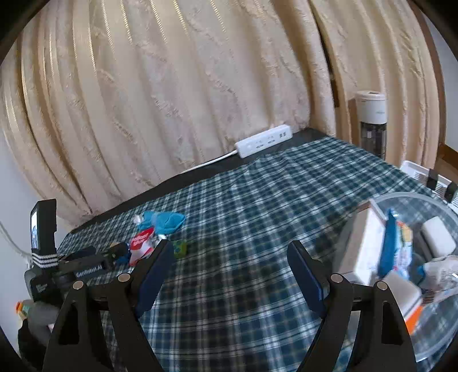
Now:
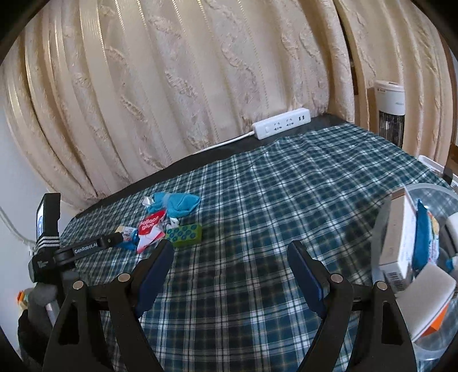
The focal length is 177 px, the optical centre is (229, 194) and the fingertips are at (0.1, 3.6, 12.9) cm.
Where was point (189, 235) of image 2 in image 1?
[175, 250]
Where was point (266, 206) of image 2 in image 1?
[243, 222]
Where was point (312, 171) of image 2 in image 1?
[288, 187]
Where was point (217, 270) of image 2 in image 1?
[198, 280]
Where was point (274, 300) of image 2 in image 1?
[247, 306]
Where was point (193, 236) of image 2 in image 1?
[178, 251]
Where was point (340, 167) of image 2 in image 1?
[315, 182]
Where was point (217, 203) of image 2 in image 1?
[200, 220]
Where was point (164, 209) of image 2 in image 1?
[153, 227]
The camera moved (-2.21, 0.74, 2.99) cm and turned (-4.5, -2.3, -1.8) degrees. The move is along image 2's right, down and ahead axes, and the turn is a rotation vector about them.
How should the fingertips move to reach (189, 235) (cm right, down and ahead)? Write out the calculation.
In image 1: (175, 250)
Lens distortion: small
Corrected for the turn = (175, 250) rotated by (4.5, 2.3, 1.8) degrees = (182, 233)
Shift in x = 182 - 189 = -7 px, too small to triangulate
Depth by eye ≈ 25.2 cm
Right of the camera ≈ -5.9 cm
Down from the camera ≈ 6.2 cm
Offset = (right, down, depth) - fingertips = (-5.9, 6.2, 25.2) - (0.1, 3.6, 12.9) = (-6.0, 2.6, 12.3) cm
Between the fingers? no
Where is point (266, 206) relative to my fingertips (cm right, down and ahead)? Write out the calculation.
In image 1: (243, 222)
Lens distortion: small
Corrected for the turn = (243, 222) rotated by (4.5, 2.3, 1.8) degrees = (249, 209)
Shift in x = 249 - 266 = -17 px
Pixels from centre = 249 - 229 = 20 px
Depth = (focal length × move right - pixels from centre × move ahead) / shift = (177 × (-2.21) - 20 × 2.99) / (-17) = (-391.17 - 59.8) / (-17) = -450.97 / (-17) = 26.5 cm
Right of the camera = (x - centre x) × depth / focal length = (266 - 229) × 26.5 / 177 = 5.5 cm
Down from the camera = (y - centre y) × depth / focal length = (206 - 194) × 26.5 / 177 = 1.8 cm
Offset = (right, down, depth) - fingertips = (5.5, 1.8, 26.5) - (0.1, 3.6, 12.9) = (5.4, -1.8, 13.6) cm
Between the fingers? no
